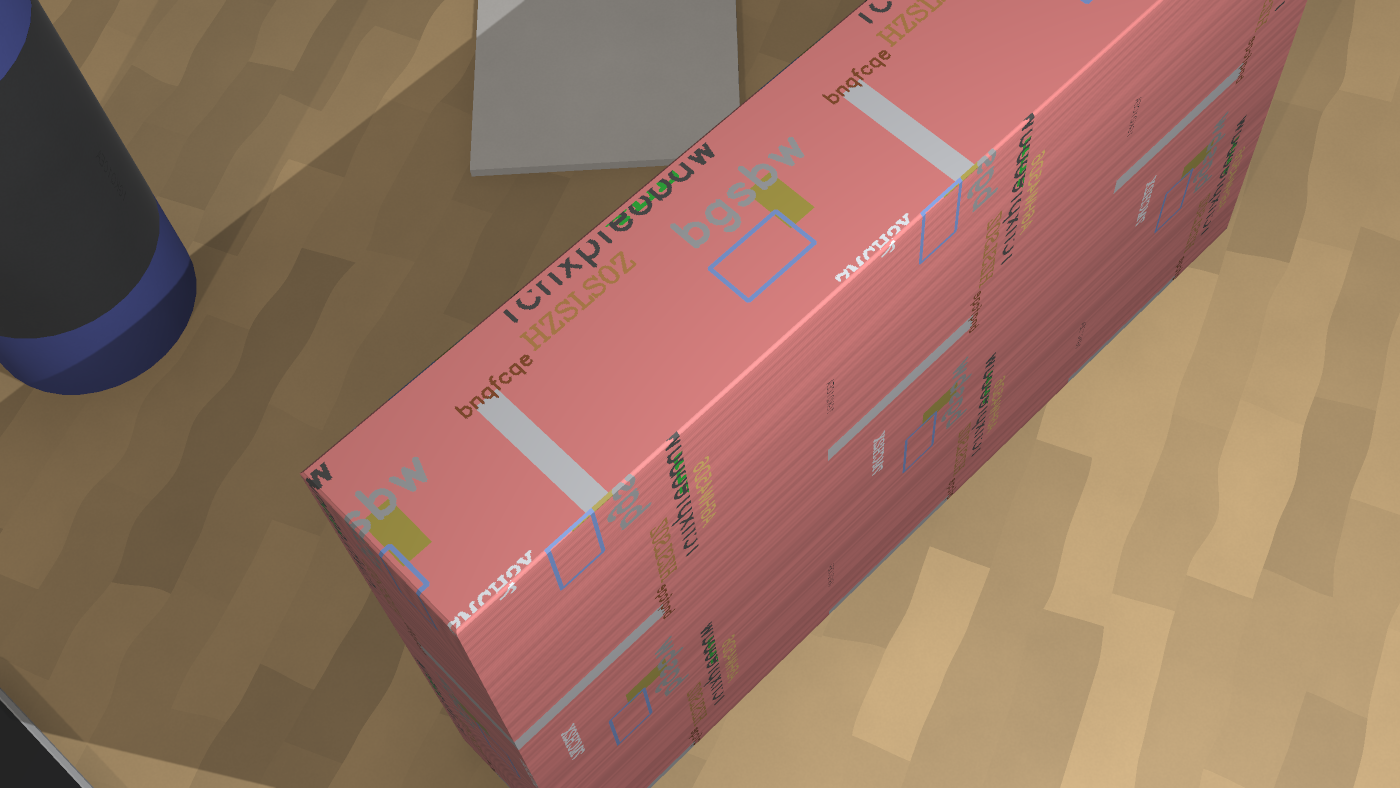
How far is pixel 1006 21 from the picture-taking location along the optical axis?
1.408 ft

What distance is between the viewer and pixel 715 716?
0.55m

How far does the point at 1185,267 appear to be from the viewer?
61.6 centimetres

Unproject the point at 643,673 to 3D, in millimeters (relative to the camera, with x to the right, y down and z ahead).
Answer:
(-15, 74, 469)

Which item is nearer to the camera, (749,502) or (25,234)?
(749,502)

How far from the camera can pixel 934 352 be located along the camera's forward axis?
18.69 inches

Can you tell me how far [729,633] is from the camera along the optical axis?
50.2cm

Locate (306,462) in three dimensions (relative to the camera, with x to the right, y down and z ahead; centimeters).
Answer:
(-13.4, 2.3, 60.6)

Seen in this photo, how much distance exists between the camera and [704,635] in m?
0.49

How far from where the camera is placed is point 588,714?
458 mm

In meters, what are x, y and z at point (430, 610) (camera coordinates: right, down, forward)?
(-0.056, 0.045, 0.372)

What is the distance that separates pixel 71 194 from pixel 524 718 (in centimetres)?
23.9

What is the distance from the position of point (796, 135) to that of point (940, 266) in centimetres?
5.0

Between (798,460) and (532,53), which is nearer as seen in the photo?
(798,460)

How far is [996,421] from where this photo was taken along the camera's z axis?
1.854 ft

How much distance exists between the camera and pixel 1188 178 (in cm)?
54.7

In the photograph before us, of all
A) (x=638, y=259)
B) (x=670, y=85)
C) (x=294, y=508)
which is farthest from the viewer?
(x=670, y=85)

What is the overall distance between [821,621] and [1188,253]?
0.18 metres

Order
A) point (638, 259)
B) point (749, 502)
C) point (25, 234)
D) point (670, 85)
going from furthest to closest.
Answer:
point (670, 85), point (25, 234), point (749, 502), point (638, 259)

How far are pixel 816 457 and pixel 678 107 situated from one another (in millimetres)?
239

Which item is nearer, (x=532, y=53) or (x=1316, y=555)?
(x=1316, y=555)

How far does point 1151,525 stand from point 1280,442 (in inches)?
2.10

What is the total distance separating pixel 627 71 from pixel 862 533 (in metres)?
0.23
